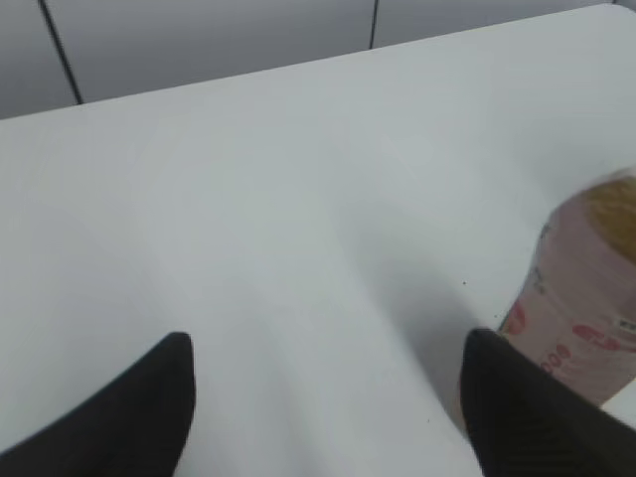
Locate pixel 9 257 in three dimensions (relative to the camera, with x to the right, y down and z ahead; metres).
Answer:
(-0.194, 0.020, 0.307)

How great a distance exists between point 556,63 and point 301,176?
35.4cm

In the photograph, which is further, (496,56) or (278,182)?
(496,56)

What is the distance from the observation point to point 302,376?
0.27m

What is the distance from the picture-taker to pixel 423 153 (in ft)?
1.38

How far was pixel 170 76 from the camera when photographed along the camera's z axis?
544 mm

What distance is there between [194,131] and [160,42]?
164 millimetres

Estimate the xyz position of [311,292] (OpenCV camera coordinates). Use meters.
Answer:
(-0.006, 0.043, 0.313)

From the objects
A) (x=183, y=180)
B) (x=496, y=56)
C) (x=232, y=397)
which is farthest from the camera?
(x=496, y=56)

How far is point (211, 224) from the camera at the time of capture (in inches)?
13.45

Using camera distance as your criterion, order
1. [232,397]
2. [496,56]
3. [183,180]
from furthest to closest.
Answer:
[496,56] > [183,180] > [232,397]

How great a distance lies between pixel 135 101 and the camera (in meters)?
0.43

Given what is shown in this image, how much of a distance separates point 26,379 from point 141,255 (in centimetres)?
9.4

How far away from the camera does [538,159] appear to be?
1.408 ft

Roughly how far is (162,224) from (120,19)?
0.27 m

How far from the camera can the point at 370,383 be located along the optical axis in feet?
0.90

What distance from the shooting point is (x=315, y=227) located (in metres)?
0.35

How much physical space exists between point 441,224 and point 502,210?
5.5cm

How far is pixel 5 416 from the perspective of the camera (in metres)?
0.24

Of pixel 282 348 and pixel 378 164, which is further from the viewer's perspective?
pixel 378 164

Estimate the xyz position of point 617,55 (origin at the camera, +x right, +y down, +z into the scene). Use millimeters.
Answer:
(348, -200, 577)

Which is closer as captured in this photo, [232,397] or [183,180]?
[232,397]

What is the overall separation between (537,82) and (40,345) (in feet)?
1.65
